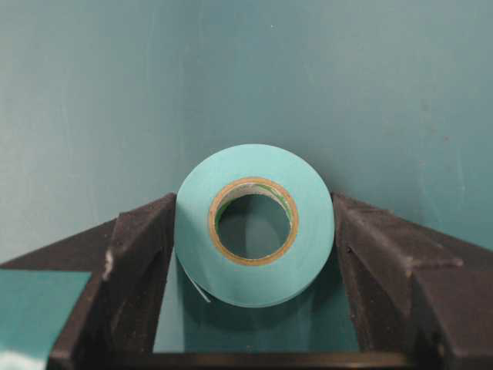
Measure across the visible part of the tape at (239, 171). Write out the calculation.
Actual span ≈ 5.0 cm
Edge pixels: (254, 144), (254, 307)
Span in the image = 307 - 144 = 163 px
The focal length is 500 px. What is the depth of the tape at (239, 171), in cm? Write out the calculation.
Distance = focal length × actual span / span in the image = 500 × 5.0 / 163 = 15.3 cm
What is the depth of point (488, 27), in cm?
18.8
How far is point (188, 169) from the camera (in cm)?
18.2
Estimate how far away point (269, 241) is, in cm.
17.2
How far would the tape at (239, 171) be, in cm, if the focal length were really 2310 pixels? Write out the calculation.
Distance = focal length × actual span / span in the image = 2310 × 5.0 / 163 = 70.9 cm
